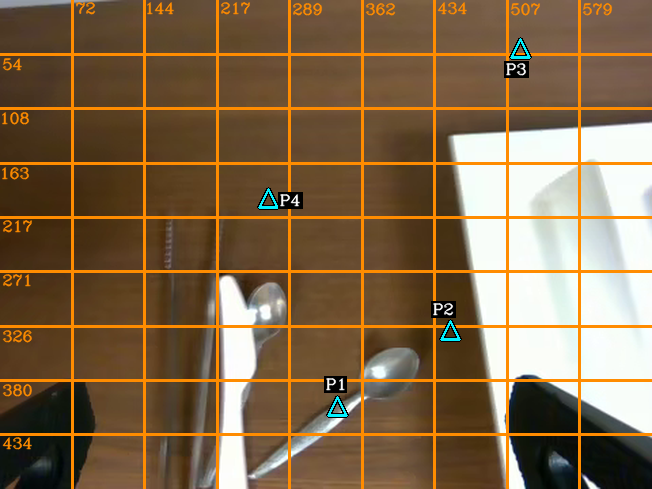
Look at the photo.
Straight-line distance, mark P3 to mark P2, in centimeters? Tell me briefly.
It comes to 26 centimetres.
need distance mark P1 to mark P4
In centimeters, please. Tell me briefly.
~17 centimetres
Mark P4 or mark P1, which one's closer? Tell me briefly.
mark P1
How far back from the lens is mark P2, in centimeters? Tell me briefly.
I'd estimate 31 centimetres.
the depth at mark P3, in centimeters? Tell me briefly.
Depth: 40 centimetres.
